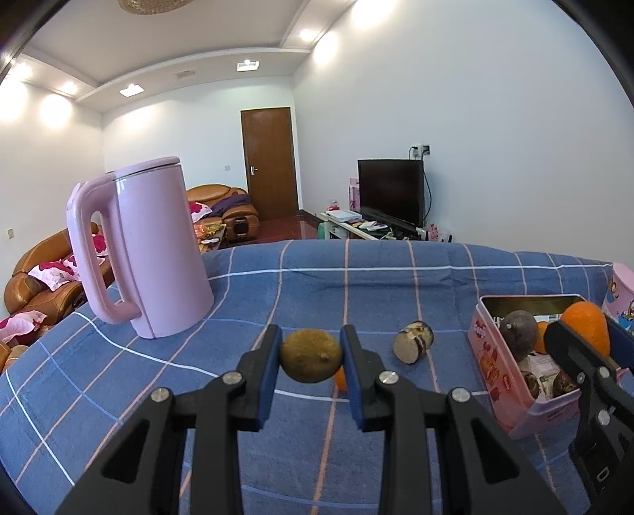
Prompt: Does pixel (x=492, y=197) or pixel (x=297, y=320) sit farther from the camera? Format: JSON
Response: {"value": "pixel (x=492, y=197)"}

Prompt: So how far is pixel (x=492, y=197) from pixel (x=235, y=235), in m? Format: JSON
Response: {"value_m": 2.88}

Prompt: If I'm looking through this camera, how far away is pixel (x=316, y=131), in m? Format: JSON
Response: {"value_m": 3.02}

